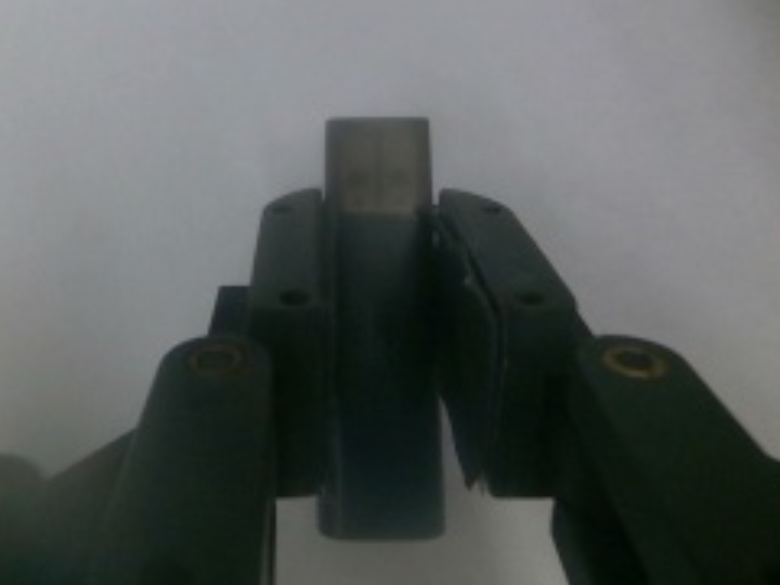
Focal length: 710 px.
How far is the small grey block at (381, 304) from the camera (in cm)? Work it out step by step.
Physical size: about 5.4 cm
Opposite edges: (381, 118), (381, 537)
Size in the image = 537 - 118 = 419 px
Depth = focal length * physical size / size in the image = 710 * 5.4 / 419 = 9.2 cm
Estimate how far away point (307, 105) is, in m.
0.154
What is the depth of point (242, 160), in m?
0.153
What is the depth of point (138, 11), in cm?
16.4
